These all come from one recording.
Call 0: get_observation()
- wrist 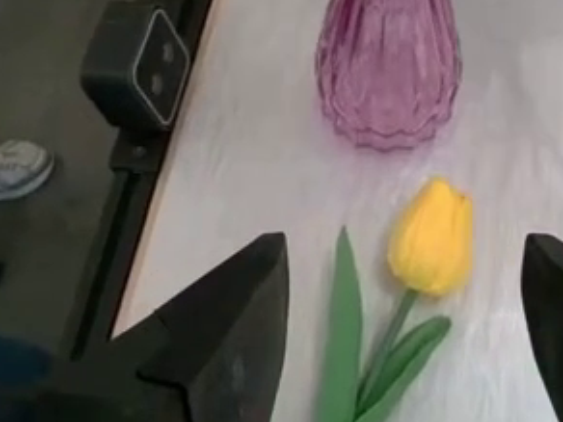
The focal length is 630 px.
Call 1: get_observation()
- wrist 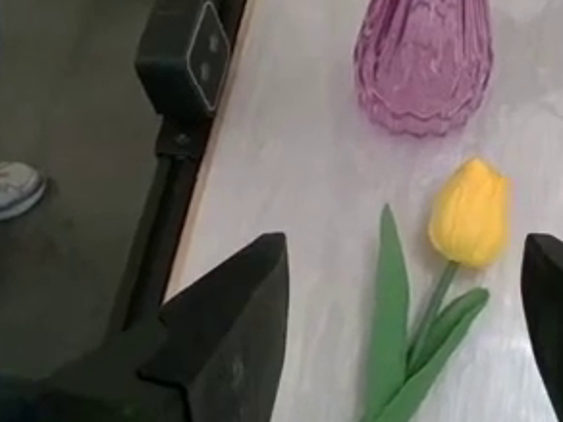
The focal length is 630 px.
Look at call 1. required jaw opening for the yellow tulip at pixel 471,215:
3.5 cm.
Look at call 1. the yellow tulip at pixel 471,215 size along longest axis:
4.9 cm.
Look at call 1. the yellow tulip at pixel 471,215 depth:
27.4 cm.
